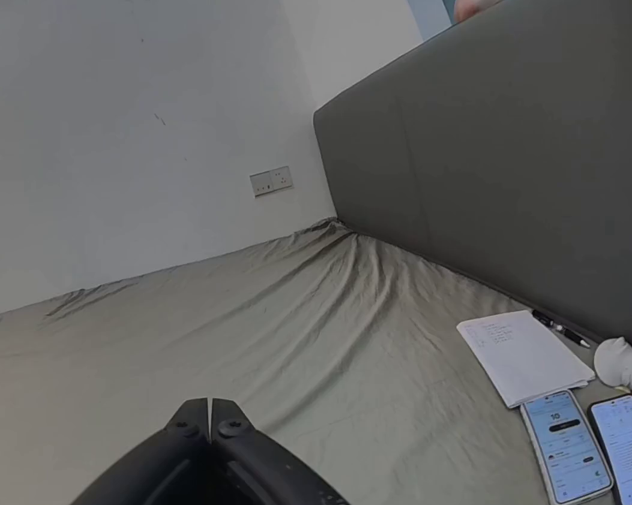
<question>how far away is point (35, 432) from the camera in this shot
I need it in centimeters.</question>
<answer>That's 40.2 cm.</answer>
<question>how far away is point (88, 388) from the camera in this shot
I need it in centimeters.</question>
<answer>That's 54.8 cm.</answer>
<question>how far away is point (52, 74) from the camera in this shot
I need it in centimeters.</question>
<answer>That's 106.7 cm.</answer>
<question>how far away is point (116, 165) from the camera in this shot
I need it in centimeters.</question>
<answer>That's 125.3 cm.</answer>
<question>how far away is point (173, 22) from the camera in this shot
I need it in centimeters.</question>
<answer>That's 119.7 cm.</answer>
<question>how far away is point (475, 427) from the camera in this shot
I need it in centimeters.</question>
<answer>That's 36.0 cm.</answer>
